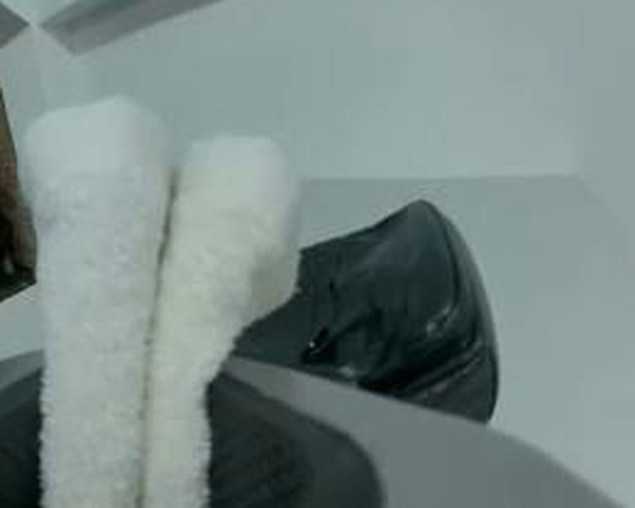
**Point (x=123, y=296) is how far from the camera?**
7.0 cm

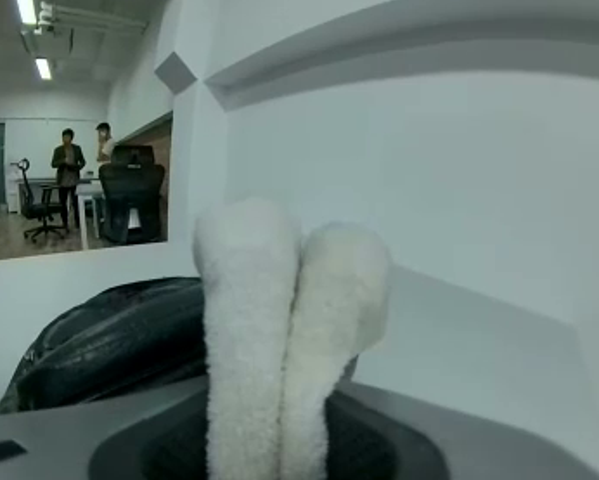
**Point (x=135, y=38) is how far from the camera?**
287.7 cm

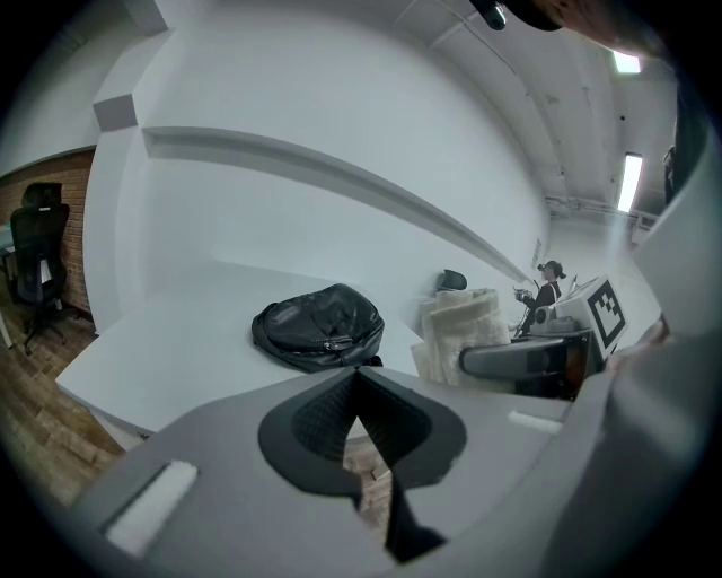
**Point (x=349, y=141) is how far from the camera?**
77.9 cm

